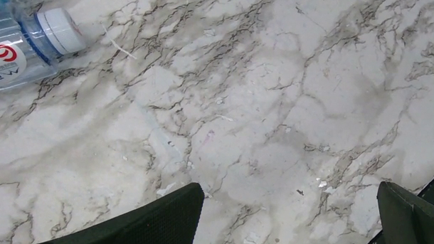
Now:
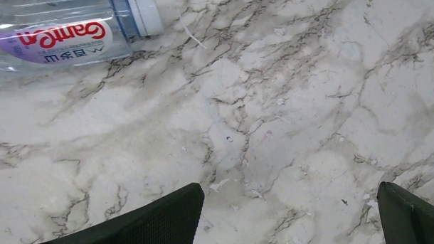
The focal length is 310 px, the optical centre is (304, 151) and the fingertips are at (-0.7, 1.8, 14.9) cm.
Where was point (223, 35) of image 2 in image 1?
[152, 43]
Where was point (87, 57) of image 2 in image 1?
[6, 81]
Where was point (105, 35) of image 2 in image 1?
[17, 56]
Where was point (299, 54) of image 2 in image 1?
[233, 52]
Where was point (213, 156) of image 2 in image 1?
[156, 162]
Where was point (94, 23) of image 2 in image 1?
[3, 46]
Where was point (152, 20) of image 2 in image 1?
[67, 37]
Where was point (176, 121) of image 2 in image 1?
[113, 132]
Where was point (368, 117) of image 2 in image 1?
[314, 105]
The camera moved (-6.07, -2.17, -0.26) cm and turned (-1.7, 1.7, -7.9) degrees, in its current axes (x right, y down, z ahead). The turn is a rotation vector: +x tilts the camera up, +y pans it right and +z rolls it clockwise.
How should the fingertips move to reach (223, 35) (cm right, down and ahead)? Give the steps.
In image 1: (152, 43)
Lens distortion: small
Corrected for the turn = (152, 43) rotated by (1.7, -1.7, 7.9) degrees = (156, 10)
Parallax in x = 156 − 223 = -67 px
Pixels from centre = 156 − 304 = -148 px
Depth = (focal length × move right − pixels from centre × move ahead) ÷ parallax = (310 × (-6.07) − (-148) × (-0.26)) ÷ (-67) = (-1881.7 − 38.48) ÷ (-67) = -1920.18 ÷ (-67) = 28.7 cm
Right of the camera = (x − centre x) × depth ÷ focal length = (223 − 304) × 28.7 ÷ 310 = -7.5 cm
Down from the camera = (y − centre y) × depth ÷ focal length = (35 − 151) × 28.7 ÷ 310 = -10.7 cm
From the fingertips = (right, down, depth) − fingertips = (-7.5, -10.7, 28.7) − (-0.7, 1.8, 14.9) = (-6.8, -12.5, 13.8) cm
Would closing now pinch that exact spot? no
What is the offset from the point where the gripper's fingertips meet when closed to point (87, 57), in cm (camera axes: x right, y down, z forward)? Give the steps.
In image 1: (6, 81)
Lens distortion: small
Corrected for the turn = (6, 81) rotated by (1.7, -1.7, 7.9) degrees = (-1, 26)
Parallax in x = -1 − 87 = -88 px
Pixels from centre = -1 − 304 = -305 px
Depth = (focal length × move right − pixels from centre × move ahead) ÷ parallax = (310 × (-6.07) − (-305) × (-0.26)) ÷ (-88) = (-1881.7 − 79.3) ÷ (-88) = -1961 ÷ (-88) = 22.3 cm
Right of the camera ≈ -15.8 cm
Down from the camera ≈ -6.8 cm
From the fingertips = (right, down, depth) − fingertips = (-15.8, -6.8, 22.3) − (-0.7, 1.8, 14.9) = (-15.1, -8.6, 7.4) cm
Would closing now pinch that exact spot? no
